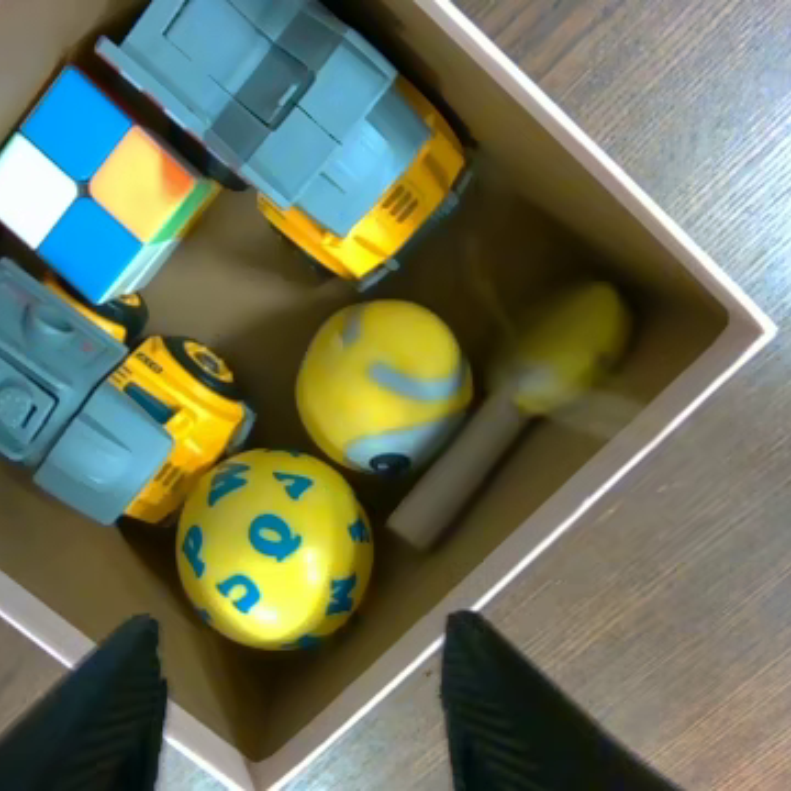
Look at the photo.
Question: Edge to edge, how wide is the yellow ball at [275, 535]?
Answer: about 0.06 m

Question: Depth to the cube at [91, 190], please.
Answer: about 0.21 m

